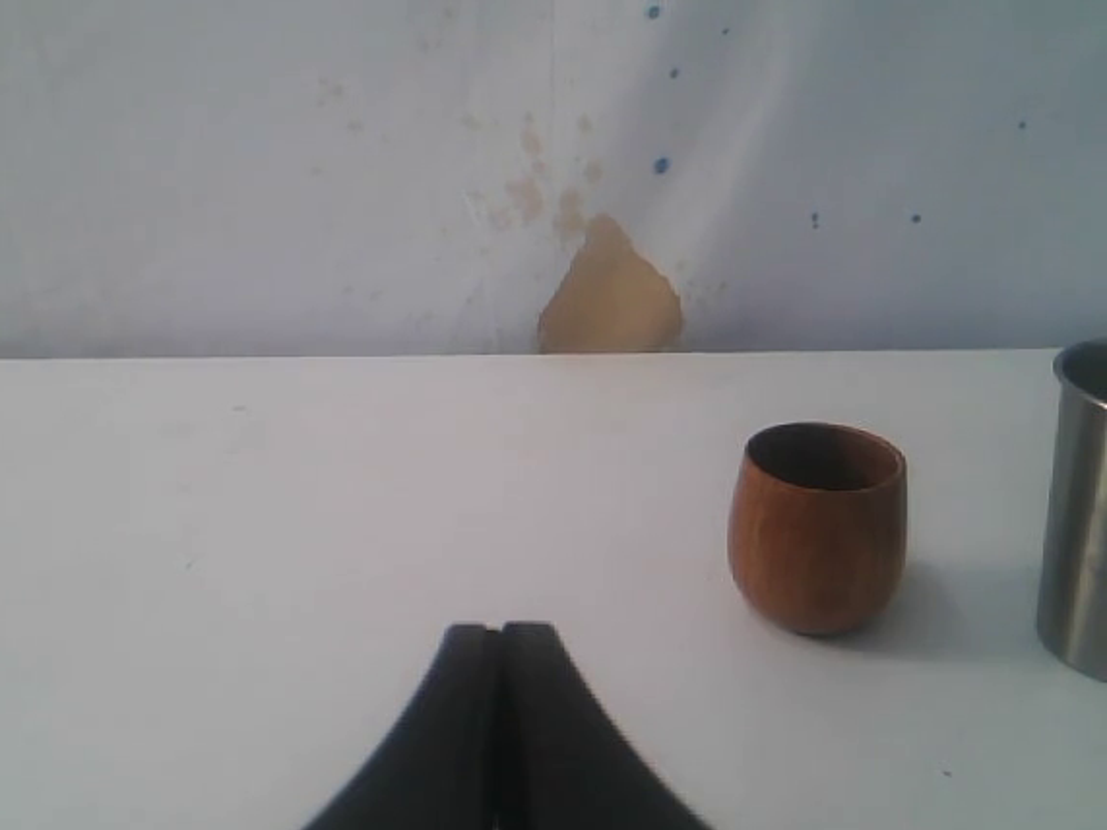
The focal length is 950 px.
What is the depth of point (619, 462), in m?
0.56
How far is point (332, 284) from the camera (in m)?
0.71
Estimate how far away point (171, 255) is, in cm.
70.8
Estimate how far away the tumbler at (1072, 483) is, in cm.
38.6
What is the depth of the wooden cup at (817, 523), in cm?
41.3
